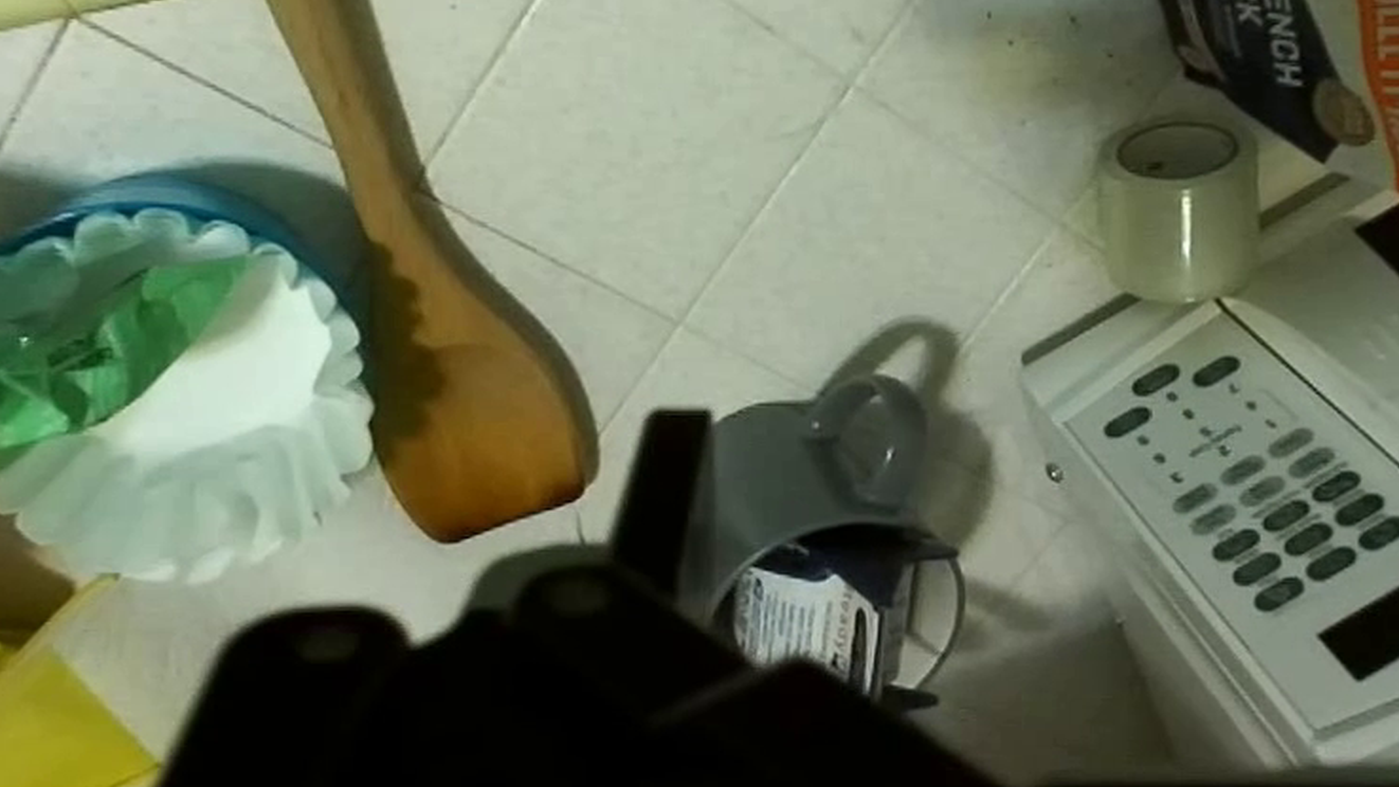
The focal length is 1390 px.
Of the grey mug near <800, 457> and the wooden spatula near <416, 249>, how many sit further left in the photo than the wooden spatula near <416, 249>: one or none?
A) none
B) one
Answer: A) none
Suppose the wooden spatula near <416, 249> is pushed on its left side, camera view. Does it slide toward the grey mug near <800, 457>?
A) yes
B) no
Answer: A) yes
Would the tape roll near <1176, 224> get closer to the centre if the camera's view shifted left?
A) no
B) yes
Answer: A) no
Say someone nudges the tape roll near <1176, 224> straight toward the middle of the picture. Would it slide right or left?
A) left
B) right
Answer: A) left
